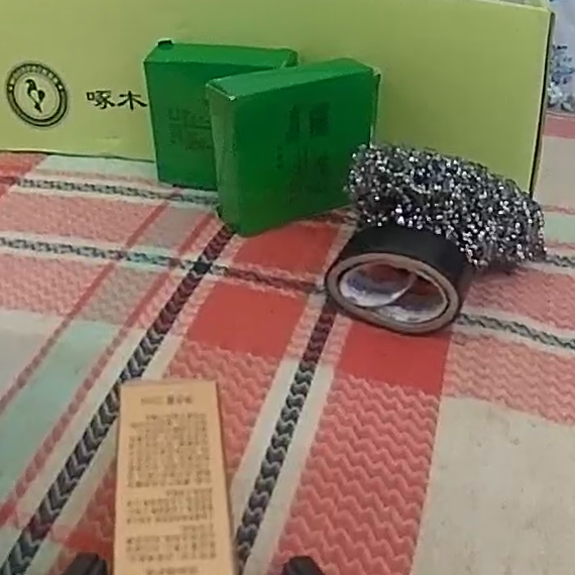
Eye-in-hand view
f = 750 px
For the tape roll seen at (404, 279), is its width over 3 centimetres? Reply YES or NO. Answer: YES
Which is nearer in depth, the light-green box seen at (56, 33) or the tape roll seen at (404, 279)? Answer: the tape roll
